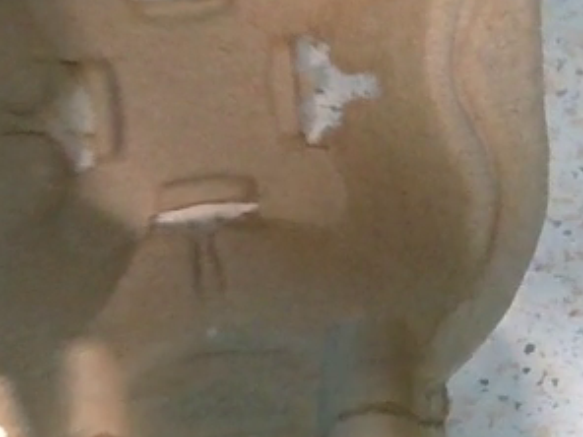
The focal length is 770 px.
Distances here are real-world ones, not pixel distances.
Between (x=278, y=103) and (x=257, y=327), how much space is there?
0.162 feet

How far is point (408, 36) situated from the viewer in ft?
0.404

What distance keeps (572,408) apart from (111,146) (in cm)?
11.2

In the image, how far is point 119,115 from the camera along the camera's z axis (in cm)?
15.2

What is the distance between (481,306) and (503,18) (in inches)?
1.69

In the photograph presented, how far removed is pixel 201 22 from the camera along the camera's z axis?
15.2cm

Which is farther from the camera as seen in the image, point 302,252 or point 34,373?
point 302,252

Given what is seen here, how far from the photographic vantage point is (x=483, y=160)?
0.394 ft

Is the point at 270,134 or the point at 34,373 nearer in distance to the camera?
the point at 34,373

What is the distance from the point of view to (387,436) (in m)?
0.117

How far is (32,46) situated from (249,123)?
0.044 m

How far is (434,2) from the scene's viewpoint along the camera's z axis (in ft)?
0.390

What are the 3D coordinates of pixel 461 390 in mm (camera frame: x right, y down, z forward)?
(36, 37, 167)

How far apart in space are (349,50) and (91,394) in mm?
81

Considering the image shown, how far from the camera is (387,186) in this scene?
0.465ft

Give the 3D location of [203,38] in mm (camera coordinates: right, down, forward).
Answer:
(-18, -36, 152)

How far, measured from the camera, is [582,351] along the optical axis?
16.9cm

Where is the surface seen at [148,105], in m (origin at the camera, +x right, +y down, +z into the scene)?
(-0.029, -0.023, 0.153)

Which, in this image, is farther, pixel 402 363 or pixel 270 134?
pixel 270 134

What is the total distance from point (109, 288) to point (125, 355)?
0.018 metres

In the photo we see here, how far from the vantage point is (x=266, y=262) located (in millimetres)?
148
